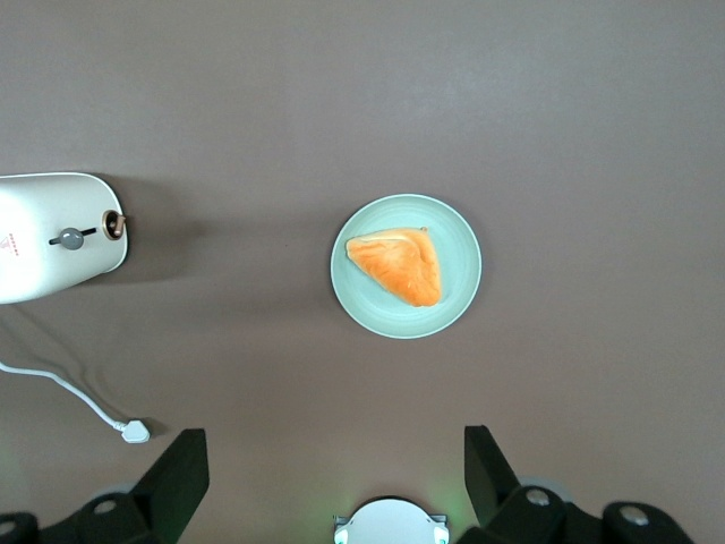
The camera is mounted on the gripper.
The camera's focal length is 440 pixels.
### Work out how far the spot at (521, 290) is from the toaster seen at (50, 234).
0.572 meters

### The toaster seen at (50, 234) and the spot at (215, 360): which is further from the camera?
The spot at (215, 360)

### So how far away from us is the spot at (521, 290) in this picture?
0.605 meters

